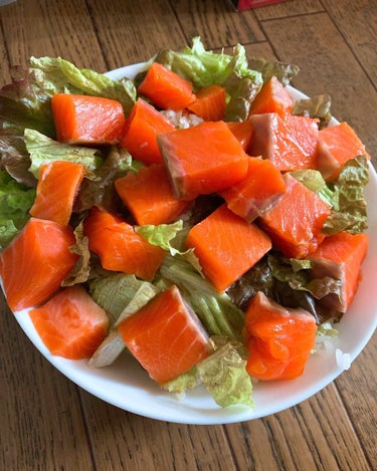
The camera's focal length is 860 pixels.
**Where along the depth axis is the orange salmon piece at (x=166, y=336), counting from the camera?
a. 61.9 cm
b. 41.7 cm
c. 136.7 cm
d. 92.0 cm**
b

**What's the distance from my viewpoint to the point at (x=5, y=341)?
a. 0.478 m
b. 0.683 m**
a

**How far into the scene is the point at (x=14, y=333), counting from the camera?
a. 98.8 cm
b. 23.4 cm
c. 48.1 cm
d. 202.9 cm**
c

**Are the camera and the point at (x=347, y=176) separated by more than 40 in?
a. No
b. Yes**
a

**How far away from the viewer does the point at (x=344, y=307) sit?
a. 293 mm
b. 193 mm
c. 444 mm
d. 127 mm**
c

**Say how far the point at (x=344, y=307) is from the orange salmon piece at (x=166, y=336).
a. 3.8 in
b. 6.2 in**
a

